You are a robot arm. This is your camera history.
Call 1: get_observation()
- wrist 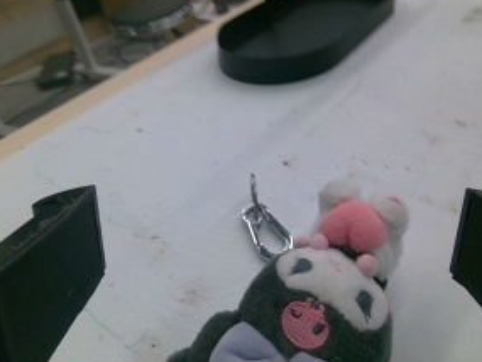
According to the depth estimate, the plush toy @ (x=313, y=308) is 5.7 inches from the camera.
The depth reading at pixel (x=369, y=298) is 5.9 inches.
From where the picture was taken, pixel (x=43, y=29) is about 69.8 inches away.
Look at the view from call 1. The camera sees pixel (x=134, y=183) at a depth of 11.7 inches.
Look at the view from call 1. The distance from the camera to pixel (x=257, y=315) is 5.9 inches.
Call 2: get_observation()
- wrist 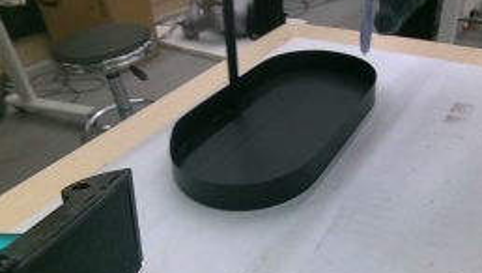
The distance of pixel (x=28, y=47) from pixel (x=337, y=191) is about 100.2 inches.
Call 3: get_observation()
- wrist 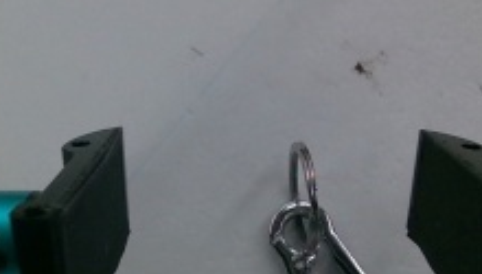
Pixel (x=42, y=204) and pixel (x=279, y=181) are 3.5 inches apart.
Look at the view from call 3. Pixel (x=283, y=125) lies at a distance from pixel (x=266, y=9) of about 1.9 inches.
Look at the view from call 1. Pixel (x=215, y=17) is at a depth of 96.0 inches.
